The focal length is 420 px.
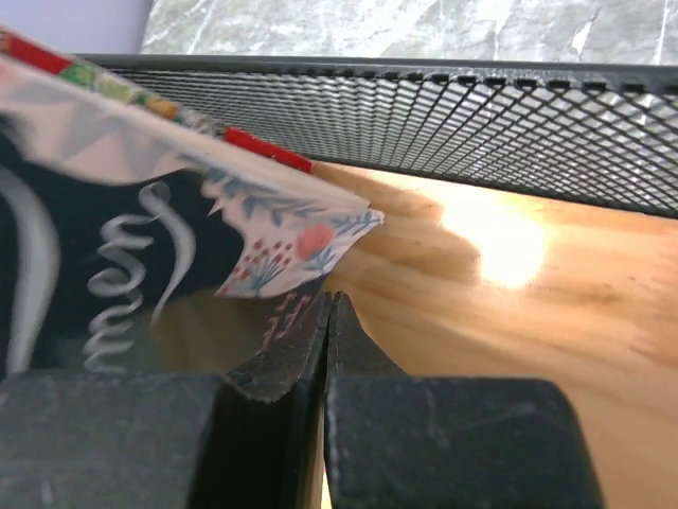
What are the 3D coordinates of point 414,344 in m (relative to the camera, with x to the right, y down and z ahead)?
(0.024, 0.033, 0.149)

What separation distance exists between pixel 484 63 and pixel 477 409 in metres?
0.053

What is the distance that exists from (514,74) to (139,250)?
8.4 centimetres

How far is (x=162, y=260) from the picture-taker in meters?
0.101

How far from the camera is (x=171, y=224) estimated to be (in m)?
0.100

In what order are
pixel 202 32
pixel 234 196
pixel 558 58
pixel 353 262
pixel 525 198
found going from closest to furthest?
pixel 234 196 < pixel 525 198 < pixel 353 262 < pixel 558 58 < pixel 202 32

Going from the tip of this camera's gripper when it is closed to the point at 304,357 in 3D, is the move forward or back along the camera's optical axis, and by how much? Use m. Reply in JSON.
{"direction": "back", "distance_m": 0.063}

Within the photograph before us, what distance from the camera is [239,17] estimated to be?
443 millimetres

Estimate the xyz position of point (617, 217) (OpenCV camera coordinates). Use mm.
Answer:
(79, -10, 121)

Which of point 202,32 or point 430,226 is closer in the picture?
point 430,226

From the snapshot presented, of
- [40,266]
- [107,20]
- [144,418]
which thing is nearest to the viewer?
[144,418]

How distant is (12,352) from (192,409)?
0.070 metres

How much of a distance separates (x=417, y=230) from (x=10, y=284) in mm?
116

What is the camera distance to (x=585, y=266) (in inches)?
4.88

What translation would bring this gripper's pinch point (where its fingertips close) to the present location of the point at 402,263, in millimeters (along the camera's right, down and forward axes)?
(25, -14, 4)

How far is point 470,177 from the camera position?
139 millimetres

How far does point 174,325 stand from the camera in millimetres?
109

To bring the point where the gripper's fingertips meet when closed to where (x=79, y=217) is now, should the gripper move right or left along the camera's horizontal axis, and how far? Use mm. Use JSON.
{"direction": "left", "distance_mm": 49}

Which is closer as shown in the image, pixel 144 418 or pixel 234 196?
pixel 144 418

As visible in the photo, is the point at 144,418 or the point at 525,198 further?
the point at 525,198

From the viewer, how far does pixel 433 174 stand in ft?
0.495

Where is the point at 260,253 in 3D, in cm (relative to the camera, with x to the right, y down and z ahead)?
(-2.6, 0.1, 12.6)

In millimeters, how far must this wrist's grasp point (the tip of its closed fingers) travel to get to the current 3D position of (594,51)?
261

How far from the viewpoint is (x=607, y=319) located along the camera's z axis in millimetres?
120

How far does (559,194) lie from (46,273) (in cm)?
13.7

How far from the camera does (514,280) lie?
5.27 inches

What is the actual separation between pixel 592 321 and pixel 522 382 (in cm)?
10.6
